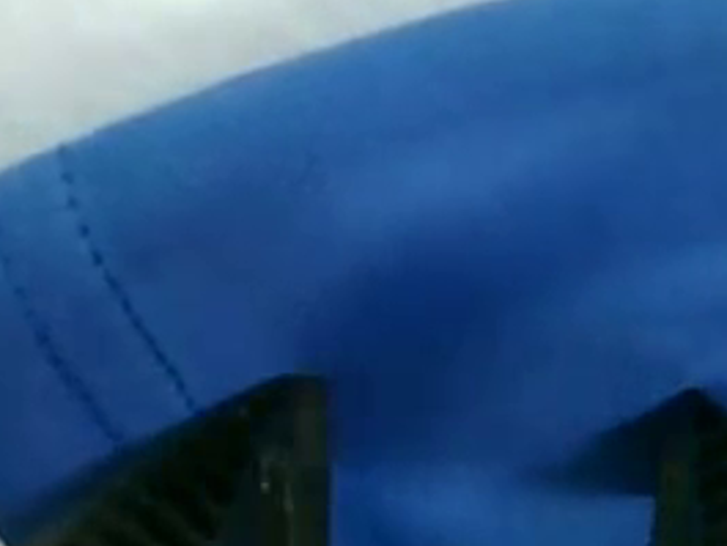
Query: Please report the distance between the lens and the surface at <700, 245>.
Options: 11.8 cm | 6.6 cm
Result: 11.8 cm
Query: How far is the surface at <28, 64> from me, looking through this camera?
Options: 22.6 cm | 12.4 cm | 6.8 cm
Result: 12.4 cm
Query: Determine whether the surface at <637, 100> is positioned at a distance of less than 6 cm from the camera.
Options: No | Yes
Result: No
